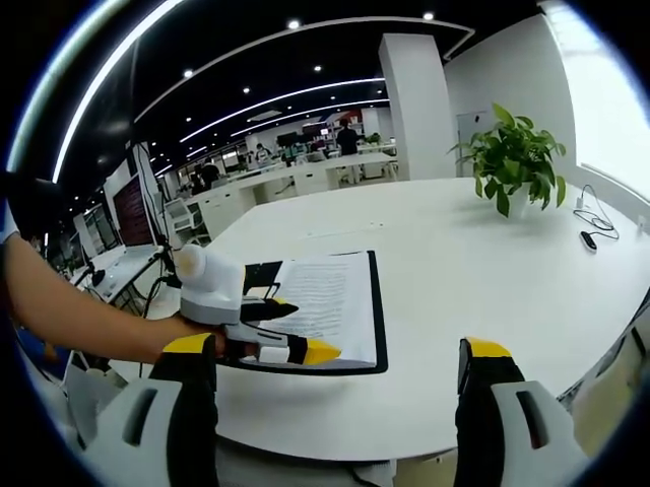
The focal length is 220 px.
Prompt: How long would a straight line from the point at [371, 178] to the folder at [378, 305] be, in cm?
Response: 481.8 centimetres.

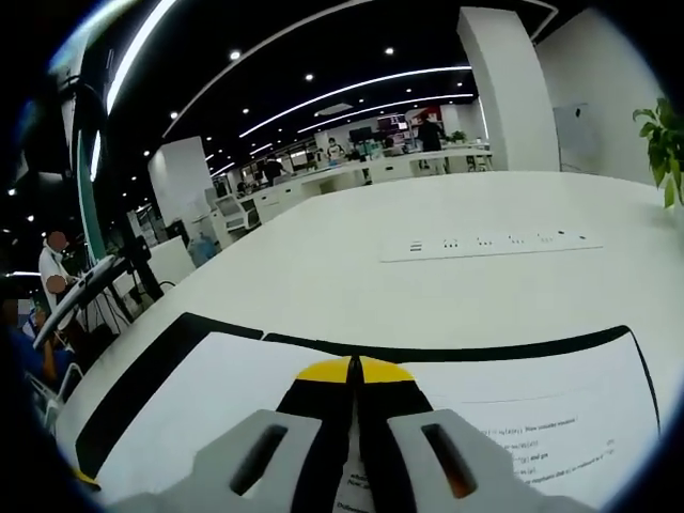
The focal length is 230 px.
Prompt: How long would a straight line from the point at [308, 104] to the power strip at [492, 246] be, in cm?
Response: 556.0 centimetres.

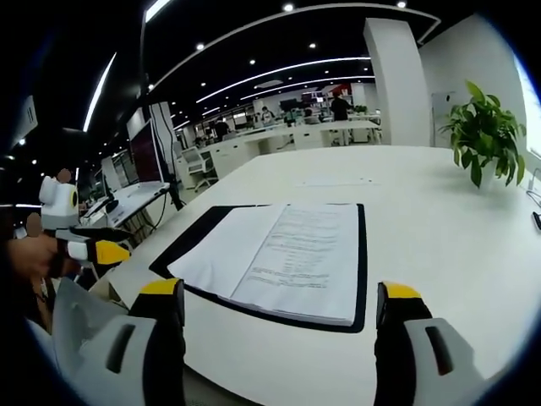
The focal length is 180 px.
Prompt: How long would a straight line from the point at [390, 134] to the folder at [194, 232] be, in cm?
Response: 280.5 centimetres.

